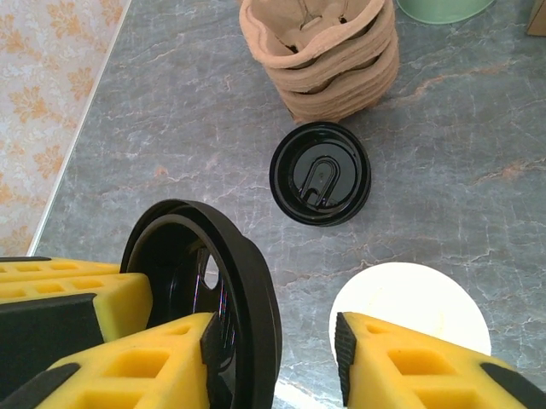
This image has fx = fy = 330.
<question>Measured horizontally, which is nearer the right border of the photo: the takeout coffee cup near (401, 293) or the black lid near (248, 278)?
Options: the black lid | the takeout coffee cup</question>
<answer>the takeout coffee cup</answer>
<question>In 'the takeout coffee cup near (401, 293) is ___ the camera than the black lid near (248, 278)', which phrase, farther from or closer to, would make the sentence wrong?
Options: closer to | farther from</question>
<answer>closer to</answer>
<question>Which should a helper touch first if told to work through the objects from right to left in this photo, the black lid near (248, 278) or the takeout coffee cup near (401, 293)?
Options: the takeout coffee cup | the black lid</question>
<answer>the takeout coffee cup</answer>
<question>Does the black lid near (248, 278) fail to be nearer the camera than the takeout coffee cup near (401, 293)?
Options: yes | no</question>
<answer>no</answer>
